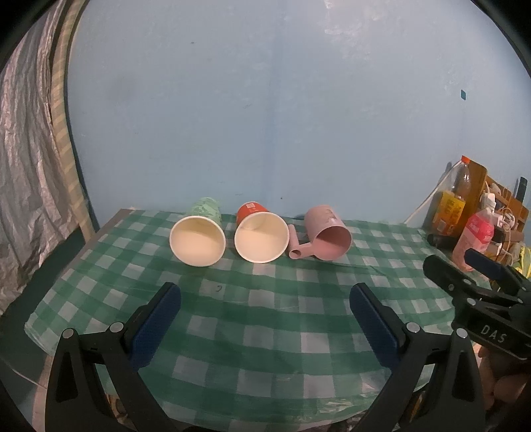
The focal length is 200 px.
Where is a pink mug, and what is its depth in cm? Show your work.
Location: (331, 239)
Endpoints: (320, 205), (320, 259)
Size in the image = 259 - 205 = 54 px
True size ≈ 10.3 cm
Depth = focal length · true size / size in the image = 200 · 10.3 / 54 = 38.1 cm
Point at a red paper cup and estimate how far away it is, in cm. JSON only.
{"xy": [262, 233], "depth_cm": 35.9}
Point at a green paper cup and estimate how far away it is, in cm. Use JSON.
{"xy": [198, 242], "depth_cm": 32.1}
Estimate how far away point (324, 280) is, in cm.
31.1
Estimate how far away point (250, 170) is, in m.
0.423
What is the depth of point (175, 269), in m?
0.294
